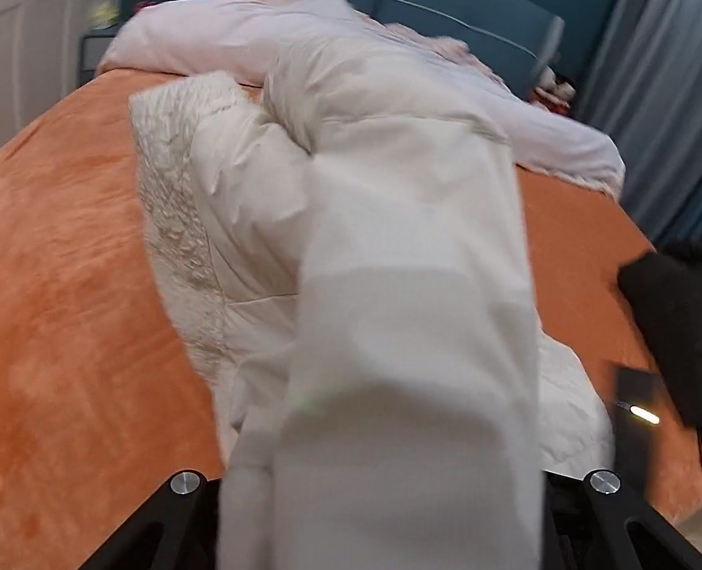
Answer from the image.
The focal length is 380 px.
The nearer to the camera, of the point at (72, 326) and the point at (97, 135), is the point at (72, 326).
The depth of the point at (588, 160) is 1104 mm.
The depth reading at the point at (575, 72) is 1810 mm.
